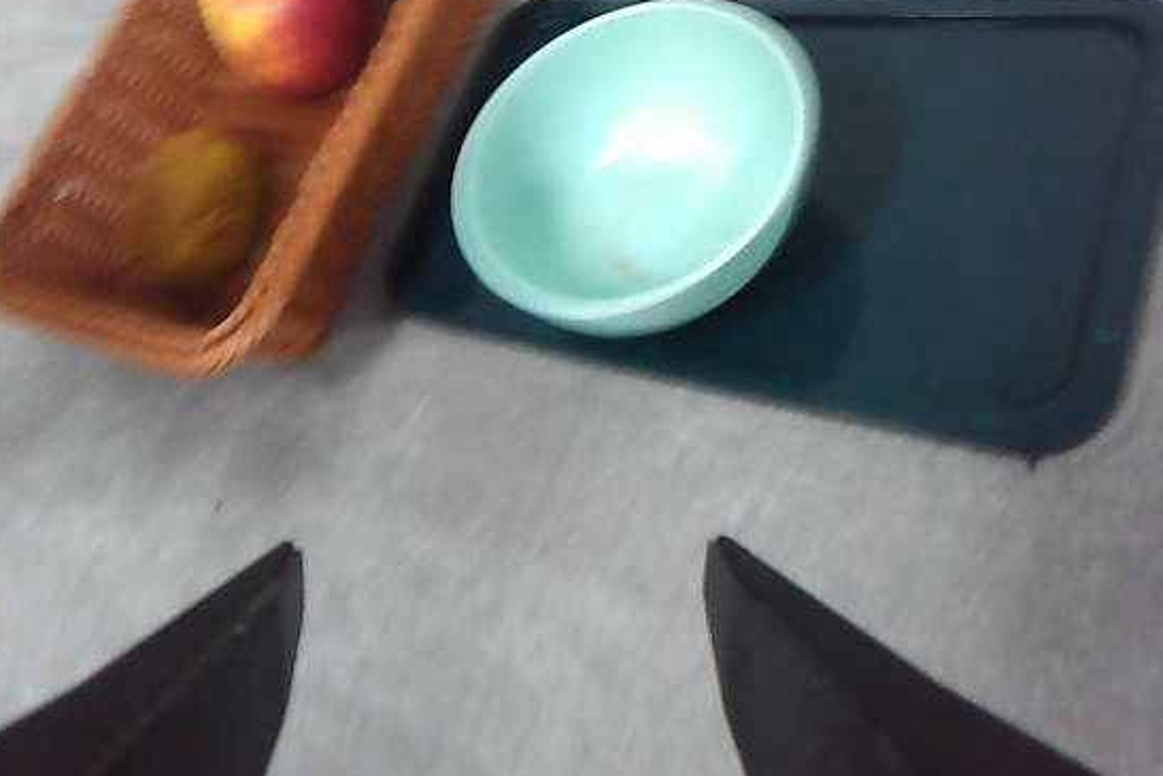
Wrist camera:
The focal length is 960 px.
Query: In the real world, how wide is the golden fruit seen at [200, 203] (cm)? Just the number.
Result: 7
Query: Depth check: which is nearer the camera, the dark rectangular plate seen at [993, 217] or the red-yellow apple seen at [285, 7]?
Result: dark rectangular plate
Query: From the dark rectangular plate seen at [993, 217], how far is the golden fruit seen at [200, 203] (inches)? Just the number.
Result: 12
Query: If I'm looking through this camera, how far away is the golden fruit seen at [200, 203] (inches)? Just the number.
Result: 17
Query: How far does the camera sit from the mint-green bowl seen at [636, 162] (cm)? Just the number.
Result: 37
